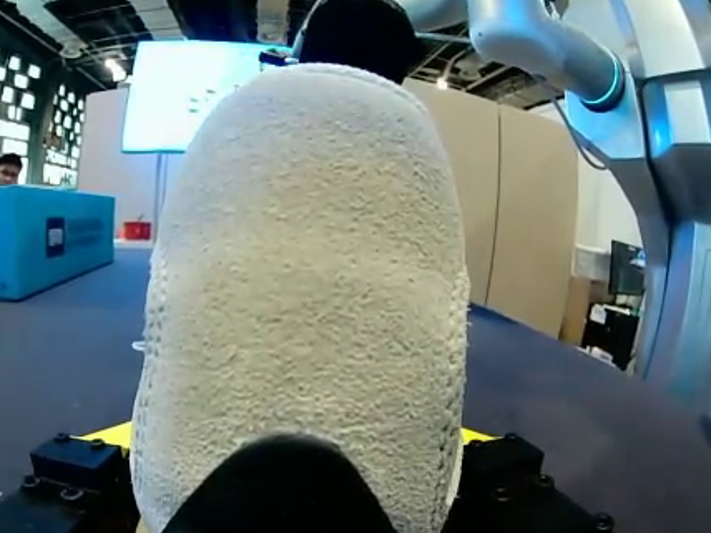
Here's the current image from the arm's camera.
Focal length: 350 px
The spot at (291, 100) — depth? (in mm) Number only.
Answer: 66
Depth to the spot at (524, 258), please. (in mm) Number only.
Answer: 2530
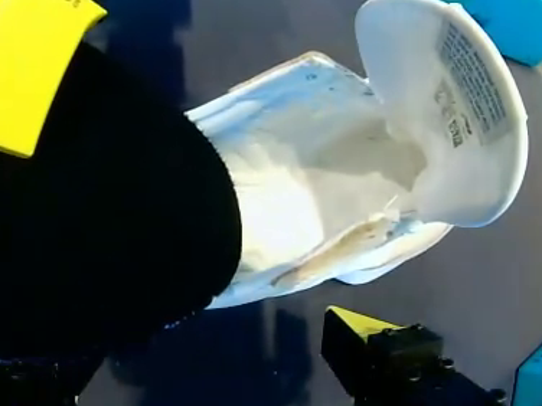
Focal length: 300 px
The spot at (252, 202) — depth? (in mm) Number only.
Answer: 173
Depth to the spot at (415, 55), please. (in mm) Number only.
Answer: 89
